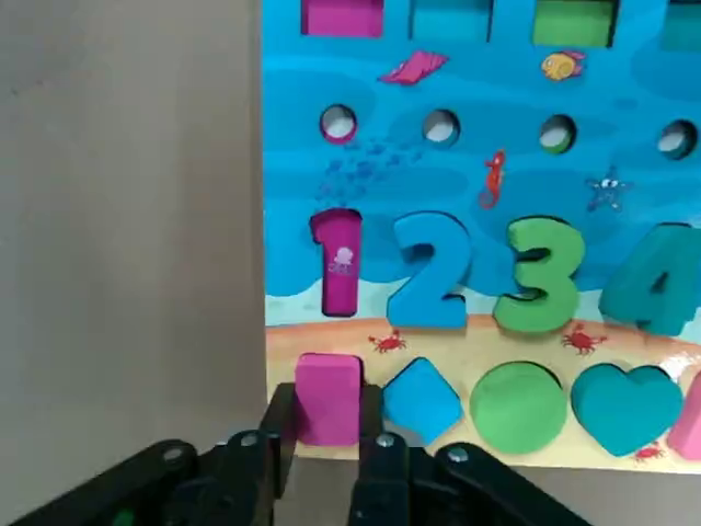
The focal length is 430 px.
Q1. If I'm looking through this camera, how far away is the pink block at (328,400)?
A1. Depth: 0.149 meters.

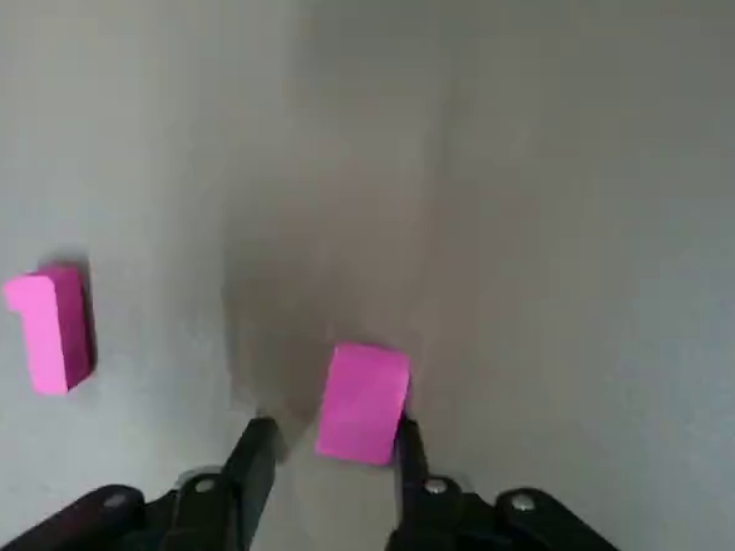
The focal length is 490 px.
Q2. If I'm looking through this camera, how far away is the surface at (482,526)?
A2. Depth: 0.100 meters.

